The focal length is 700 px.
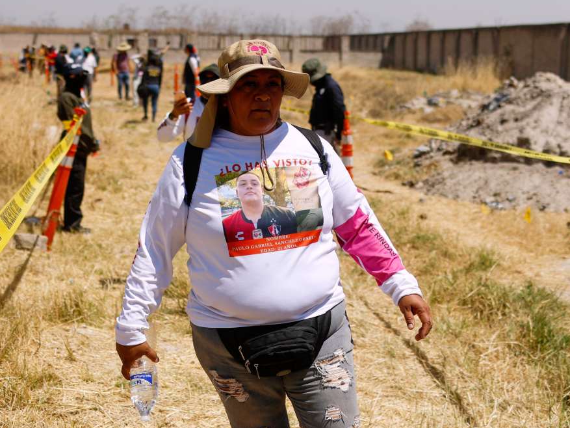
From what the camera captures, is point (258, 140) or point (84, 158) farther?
point (84, 158)

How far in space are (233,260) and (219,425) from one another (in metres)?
1.79

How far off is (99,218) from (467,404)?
18.4 ft

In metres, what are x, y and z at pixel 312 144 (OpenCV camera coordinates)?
(0.10, -0.26, 2.56)

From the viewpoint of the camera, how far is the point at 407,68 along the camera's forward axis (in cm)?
4316

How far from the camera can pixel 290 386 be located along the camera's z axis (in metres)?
2.42

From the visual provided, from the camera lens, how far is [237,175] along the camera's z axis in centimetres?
239

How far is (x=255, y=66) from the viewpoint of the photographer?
236 cm

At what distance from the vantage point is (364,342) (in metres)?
5.02

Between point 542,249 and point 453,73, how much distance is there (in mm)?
21130

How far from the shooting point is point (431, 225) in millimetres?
8871

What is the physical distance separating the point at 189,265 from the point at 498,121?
35.4 feet

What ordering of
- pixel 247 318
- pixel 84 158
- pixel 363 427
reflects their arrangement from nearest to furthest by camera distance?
pixel 247 318 < pixel 363 427 < pixel 84 158

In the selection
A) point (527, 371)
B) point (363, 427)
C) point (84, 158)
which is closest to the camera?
point (363, 427)

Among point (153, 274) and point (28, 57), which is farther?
point (28, 57)

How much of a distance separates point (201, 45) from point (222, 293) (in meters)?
48.7

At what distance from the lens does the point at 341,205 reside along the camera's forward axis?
2.59m

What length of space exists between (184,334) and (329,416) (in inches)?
106

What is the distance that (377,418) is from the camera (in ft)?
12.9

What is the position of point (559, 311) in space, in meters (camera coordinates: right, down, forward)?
(2.13, 0.76, 5.50)

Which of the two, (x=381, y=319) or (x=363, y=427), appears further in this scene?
(x=381, y=319)

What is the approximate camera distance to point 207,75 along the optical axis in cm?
691

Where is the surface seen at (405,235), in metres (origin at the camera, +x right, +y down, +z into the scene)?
(1.32, 0.24, 7.68)
